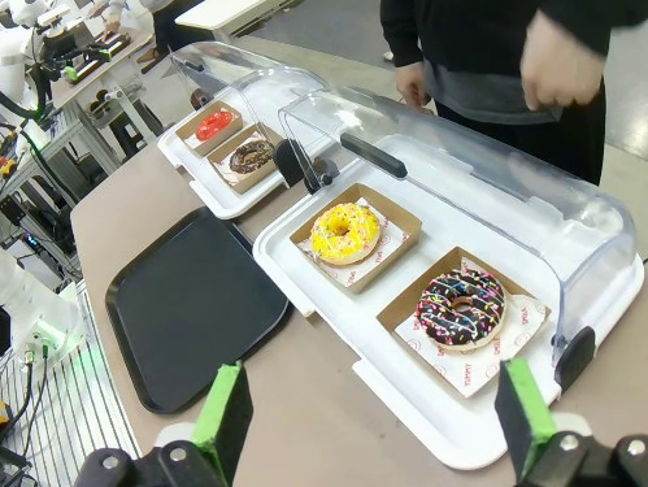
How far would I have to move to get from pixel <87, 125> to pixel <68, 262> in a straight line (millimeters)? No need to be exact. Return JSON.
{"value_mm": 770}
From where this photo was taken, how far away is pixel <543, 172> (millimeters)? No need to be exact. Return JSON.
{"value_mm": 380}
By how much does the camera's distance to pixel <68, 262> exceed its distance to pixel <87, 125> (millimeters)? No need to be exact. Return JSON.
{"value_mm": 342}
Range to pixel <149, 256> (millimeters)? No need to be exact. Return JSON.
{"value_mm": 806}
From the viewpoint of this shot, is pixel <218, 300> under 900 mm away? Return JSON.
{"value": true}
Range to pixel <514, 103> (millimeters)? No need to be exact. Return JSON.
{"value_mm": 700}
Guess how far pixel <365, 316> is from the lens. Use millimeters. No need to be exact. Return JSON.
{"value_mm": 547}
Could you tell me how far apart pixel <514, 103> and pixel <365, 316> really are (millimeters)? No need to be exact. Return JSON.
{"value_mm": 437}
